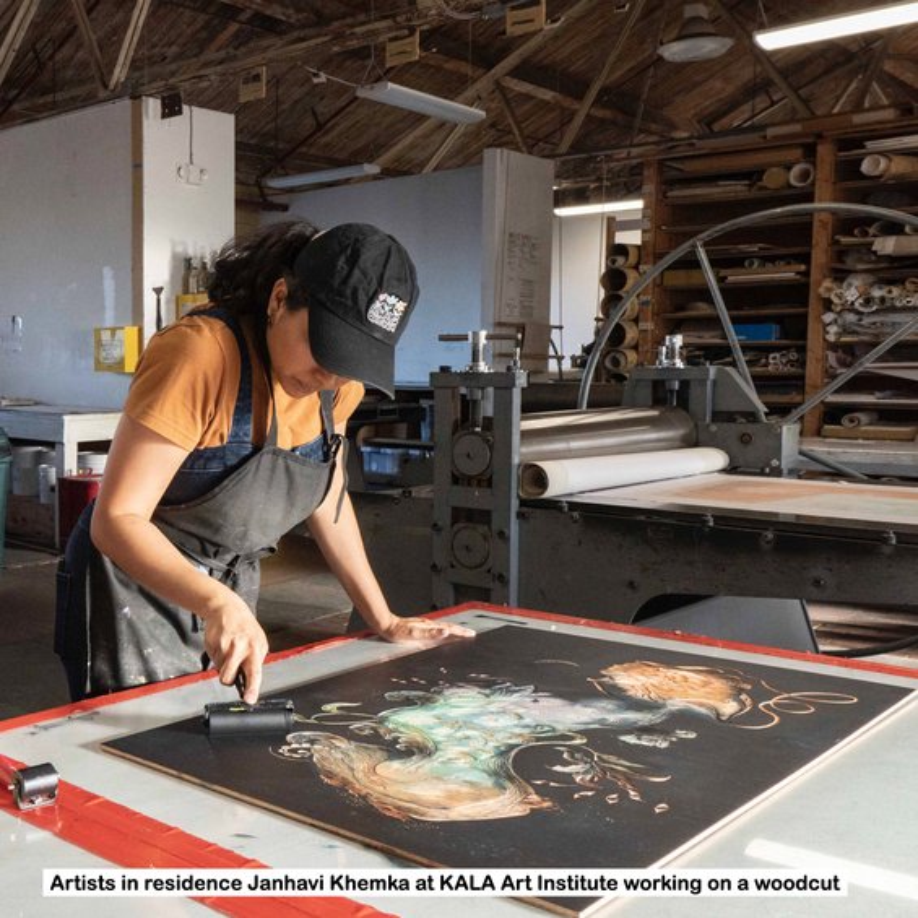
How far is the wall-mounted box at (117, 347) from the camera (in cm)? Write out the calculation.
Edge pixels: (118, 326), (118, 374)
True span ≈ 26.7 cm
Span in the image = 374 − 326 = 48 px
Focal length ≈ 1070 px
Depth = focal length × true span / span in the image = 1070 × 26.7 / 48 = 595.2 cm
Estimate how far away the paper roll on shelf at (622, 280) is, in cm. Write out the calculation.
Edge pixels: (600, 279), (636, 280)
True span ≈ 25.6 cm
Span in the image = √((636 − 600)² + (280 − 279)²) = 36 px
Depth = focal length × true span / span in the image = 1070 × 25.6 / 36 = 760.9 cm
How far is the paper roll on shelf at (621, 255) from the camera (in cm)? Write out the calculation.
Edge pixels: (606, 256), (640, 256)
True span ≈ 23.6 cm
Span in the image = 640 − 606 = 34 px
Depth = focal length × true span / span in the image = 1070 × 23.6 / 34 = 742.7 cm
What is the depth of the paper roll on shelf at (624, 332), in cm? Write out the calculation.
Edge pixels: (608, 338), (637, 337)
True span ≈ 20.2 cm
Span in the image = √((637 − 608)² + (338 − 337)²) = 29 px
Depth = focal length × true span / span in the image = 1070 × 20.2 / 29 = 745.3 cm
